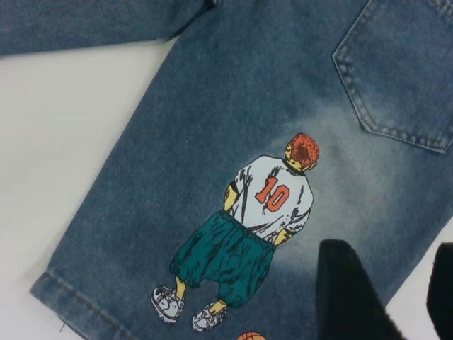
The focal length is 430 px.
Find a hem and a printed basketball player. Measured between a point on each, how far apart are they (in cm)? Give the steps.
Hem: at (85, 318), depth ≈ 29.1 cm
Printed basketball player: at (230, 251), depth ≈ 31.0 cm
Difference across the image ≈ 10.4 cm
Depth difference = 31.0 - 29.1 = 1.9 cm
Distance = √(difference across the image² + depth difference²) = √(10.4² + 1.9²) = 10.6 cm
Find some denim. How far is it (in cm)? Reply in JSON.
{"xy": [351, 74], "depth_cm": 34.3}
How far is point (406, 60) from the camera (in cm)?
34.9
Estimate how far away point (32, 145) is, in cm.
30.5
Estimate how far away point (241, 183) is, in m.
0.318
